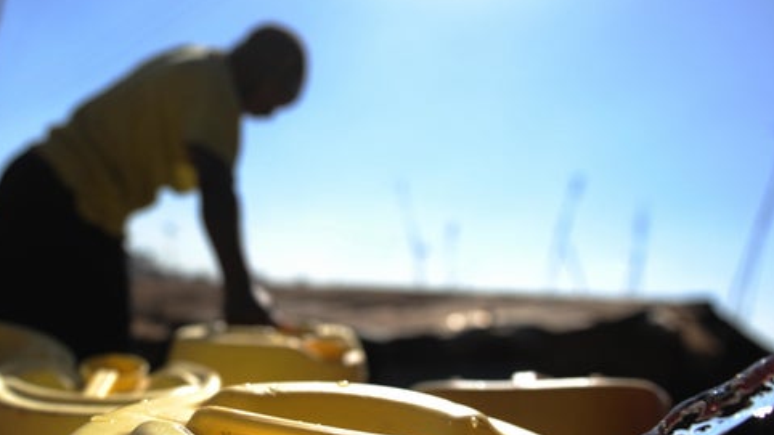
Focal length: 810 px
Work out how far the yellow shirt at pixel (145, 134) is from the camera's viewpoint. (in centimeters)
About 187.1 cm.
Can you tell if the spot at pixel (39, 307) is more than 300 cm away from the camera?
No.
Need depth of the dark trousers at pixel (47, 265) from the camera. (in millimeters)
About 1804 mm.
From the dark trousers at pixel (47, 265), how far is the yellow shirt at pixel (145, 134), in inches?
About 14.8 in.
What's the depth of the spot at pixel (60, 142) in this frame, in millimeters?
About 1878 mm.
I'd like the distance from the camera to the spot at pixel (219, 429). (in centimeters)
About 74.7 cm.
